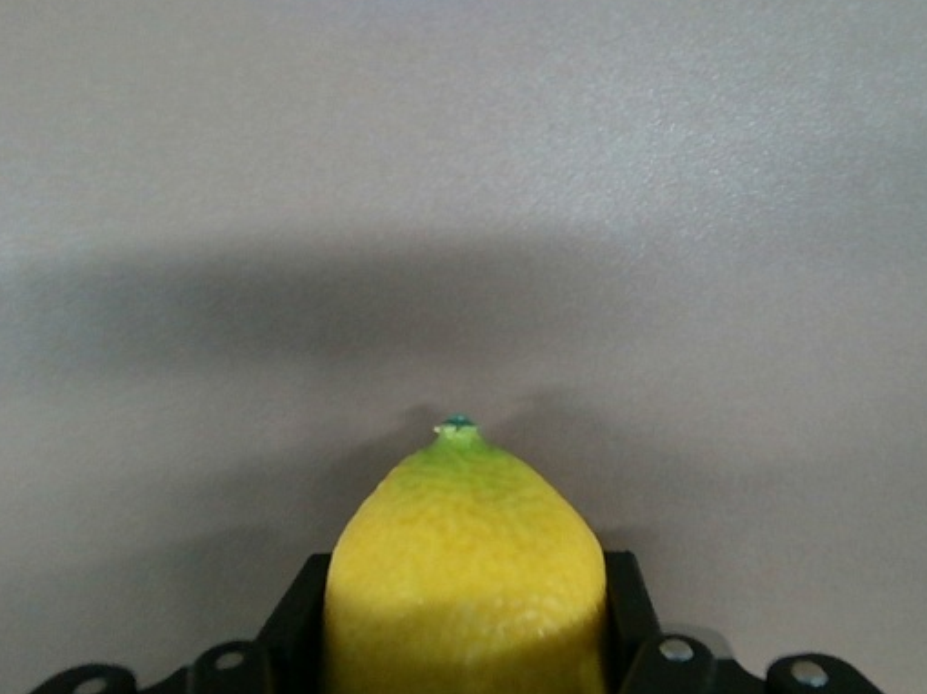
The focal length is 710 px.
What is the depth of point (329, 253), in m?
0.17
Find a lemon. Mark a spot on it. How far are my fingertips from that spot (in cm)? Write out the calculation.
Where the fingertips would meet: pixel (472, 580), depth ~ 16.4 cm
Lemon: pixel (464, 594), depth ~ 12.0 cm
Ahead = object depth - fingertip depth = 12.0 - 16.4 = -4.4 cm
Right of the fingertips ~ 0.2 cm
Down from the fingertips ~ -1.3 cm
Distance = sqrt(ahead**2 + right**2 + down**2) = sqrt((-4.4)**2 + 0.2**2 + (-1.3)**2) = 4.6 cm
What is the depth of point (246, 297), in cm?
16.6
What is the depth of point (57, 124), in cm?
16.0
